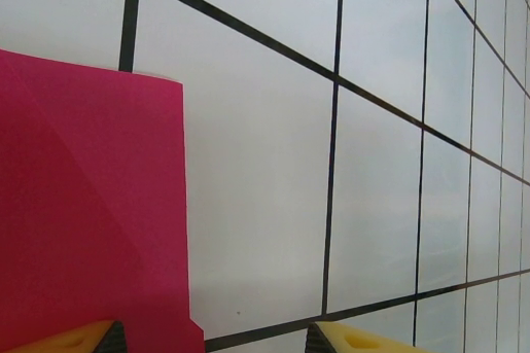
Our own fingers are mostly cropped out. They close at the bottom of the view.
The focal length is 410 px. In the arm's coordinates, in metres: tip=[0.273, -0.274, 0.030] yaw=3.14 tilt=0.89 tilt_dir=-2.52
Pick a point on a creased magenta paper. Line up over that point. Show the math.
Creased magenta paper: at (57, 200)
Spot straight below the gripper: (162, 321)
Gap right in the image ≈ -0.029 m
Gap up in the image ≈ 0.032 m
Image right, in the arm's axes = (cos(yaw), sin(yaw)) = (cos(3.14), sin(3.14)) = (-1.000, 0.002)
Image up, in the arm's axes = (-sin(yaw), cos(yaw)) = (-0.002, -1.000)
Move = gap right * image right + gap up * image up = -0.029 * (-1.000, 0.002) + 0.032 * (-0.002, -1.000) = (0.029, -0.032) m
Goal = tip + move = (0.273, -0.274) + (0.029, -0.032) = (0.302, -0.306) m
Length of the move = sqrt(0.029^2 + (-0.032)^2) = 0.043 m
Lined up to begin with (within 0.02 m)? 0.043 >= 0.02, so no
